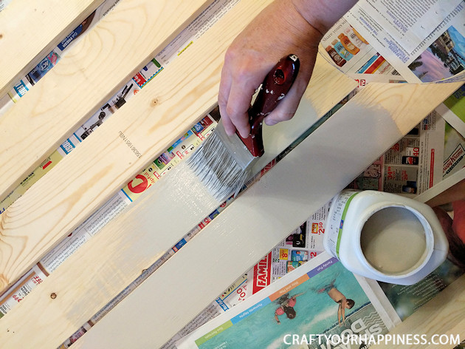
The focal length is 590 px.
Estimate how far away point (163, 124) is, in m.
0.760
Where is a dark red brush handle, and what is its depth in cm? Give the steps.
Position in the image: (269, 100)
Opposite edges: (248, 148), (291, 55)
Apparent size = sqrt((291 - 248)^2 + (148 - 55)^2) = 102 px
True size ≈ 10.2 cm
Depth = focal length * true size / apparent size = 590 * 10.2 / 102 = 59.0 cm
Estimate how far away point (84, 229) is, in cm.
80.0
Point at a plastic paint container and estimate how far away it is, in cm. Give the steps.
Position in the image: (384, 236)
Opposite edges: (328, 218), (446, 255)
Apparent size = sqrt((446 - 328)^2 + (255 - 218)^2) = 124 px
True size ≈ 14.9 cm
Depth = focal length * true size / apparent size = 590 * 14.9 / 124 = 70.9 cm
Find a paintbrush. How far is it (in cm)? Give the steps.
Position in the image: (237, 149)
Opposite edges: (207, 189), (296, 56)
Apparent size = sqrt((296 - 207)^2 + (189 - 56)^2) = 160 px
True size ≈ 19.3 cm
Depth = focal length * true size / apparent size = 590 * 19.3 / 160 = 71.2 cm
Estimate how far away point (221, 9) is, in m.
0.797
